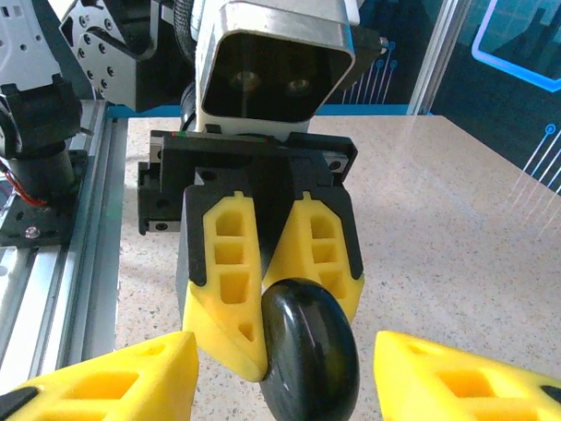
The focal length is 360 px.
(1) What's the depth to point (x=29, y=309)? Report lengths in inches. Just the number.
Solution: 12.9
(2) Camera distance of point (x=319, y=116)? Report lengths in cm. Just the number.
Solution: 77.2
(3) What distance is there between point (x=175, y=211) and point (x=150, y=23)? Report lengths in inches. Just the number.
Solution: 4.7
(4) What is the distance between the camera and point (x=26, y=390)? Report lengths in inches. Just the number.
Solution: 2.5
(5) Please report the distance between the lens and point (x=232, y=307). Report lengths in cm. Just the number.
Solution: 11.9
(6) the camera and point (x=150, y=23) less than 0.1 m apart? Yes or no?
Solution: No.
